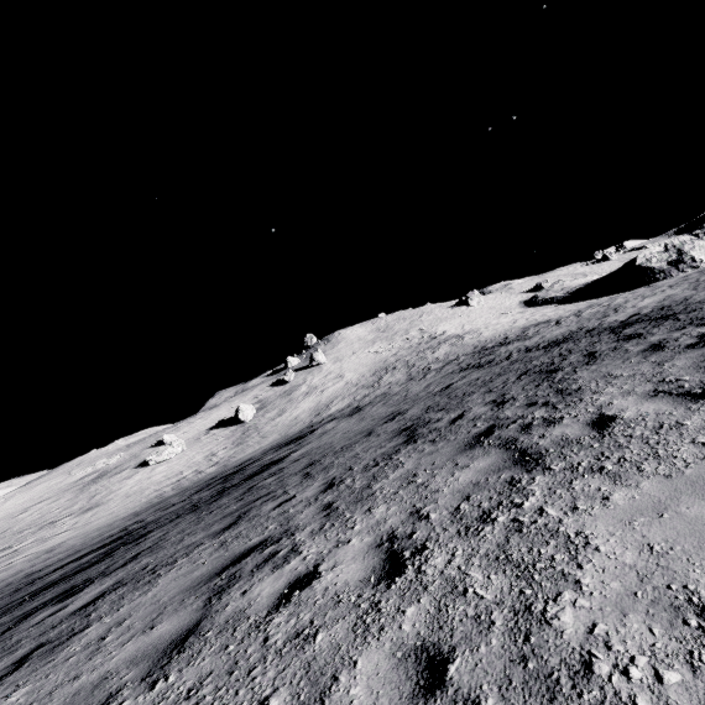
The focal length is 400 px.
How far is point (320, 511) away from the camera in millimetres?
6187

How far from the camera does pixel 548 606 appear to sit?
7.95 ft

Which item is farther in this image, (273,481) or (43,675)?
(273,481)

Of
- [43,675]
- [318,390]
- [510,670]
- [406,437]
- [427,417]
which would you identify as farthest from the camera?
[318,390]

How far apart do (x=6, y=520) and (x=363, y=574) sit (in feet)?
159

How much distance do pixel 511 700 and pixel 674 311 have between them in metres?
12.8

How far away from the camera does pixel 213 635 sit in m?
3.72

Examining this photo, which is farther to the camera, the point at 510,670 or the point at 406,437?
the point at 406,437

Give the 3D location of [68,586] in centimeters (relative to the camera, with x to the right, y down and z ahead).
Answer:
(-617, 512, 899)

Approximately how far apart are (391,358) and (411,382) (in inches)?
836

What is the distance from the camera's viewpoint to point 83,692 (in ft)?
12.1

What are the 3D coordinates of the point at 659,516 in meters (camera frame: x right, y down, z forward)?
(2.22, 1.18, 2.80)

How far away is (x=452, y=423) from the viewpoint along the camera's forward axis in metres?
8.68

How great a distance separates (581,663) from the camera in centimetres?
197

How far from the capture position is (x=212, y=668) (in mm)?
3211

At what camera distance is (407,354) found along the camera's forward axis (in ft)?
161

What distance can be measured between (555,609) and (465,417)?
647 centimetres

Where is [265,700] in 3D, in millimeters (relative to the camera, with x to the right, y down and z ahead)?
(-555, 2244, 2625)

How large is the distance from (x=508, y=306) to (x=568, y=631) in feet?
243

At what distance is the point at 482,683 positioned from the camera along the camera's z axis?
210 centimetres

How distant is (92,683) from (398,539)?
121 inches

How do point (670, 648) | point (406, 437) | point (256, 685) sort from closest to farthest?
point (670, 648), point (256, 685), point (406, 437)

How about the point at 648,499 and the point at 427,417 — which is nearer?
the point at 648,499
